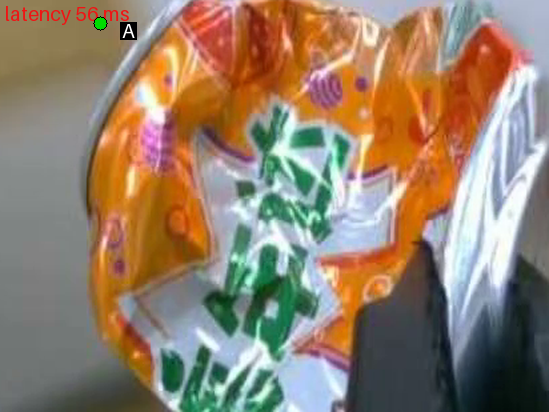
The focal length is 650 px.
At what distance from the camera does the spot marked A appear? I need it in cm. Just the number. 45.3
